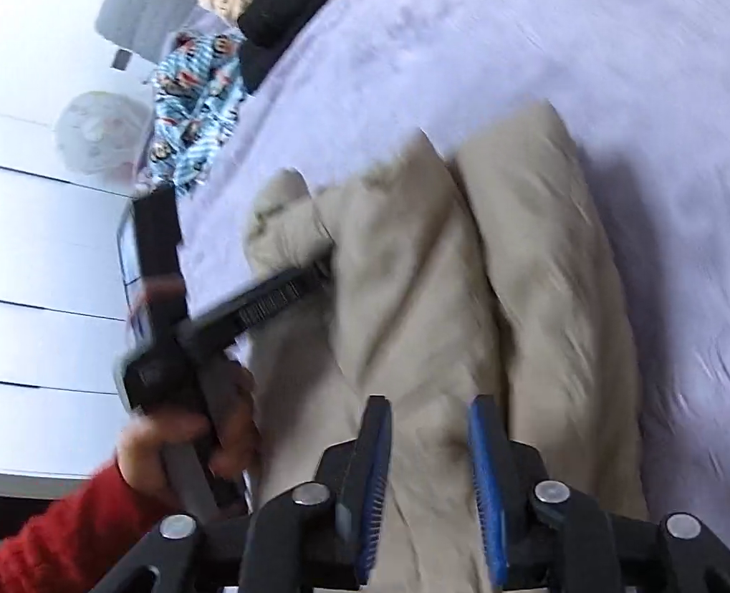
From where the picture was taken, the surface at 312,84 is about 54.9 centimetres away.
The depth at the surface at 534,151 is 18.4 centimetres.
In the depth comparison of the surface at 406,299 and the surface at 251,163, the closer one is the surface at 406,299.
